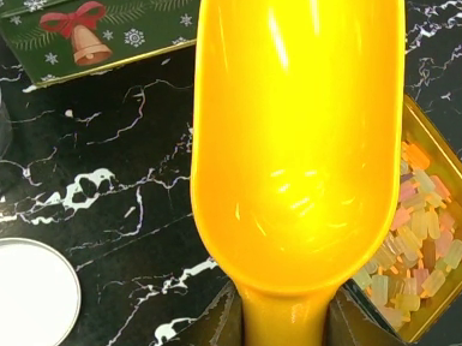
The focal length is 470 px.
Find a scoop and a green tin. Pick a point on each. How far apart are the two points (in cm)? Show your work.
Scoop: at (303, 22), depth ≈ 13.2 cm
Green tin: at (113, 13), depth ≈ 26.0 cm
Gap in the image plane ≈ 12.0 cm
Depth gap = 26.0 − 13.2 = 12.8 cm
Straight-line distance = √(gap in the image plane² + depth gap²) = √(12.0² + 12.8²) = 17.5 cm
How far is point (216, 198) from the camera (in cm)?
12.7
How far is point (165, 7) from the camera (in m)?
0.266
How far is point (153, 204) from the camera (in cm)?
37.4
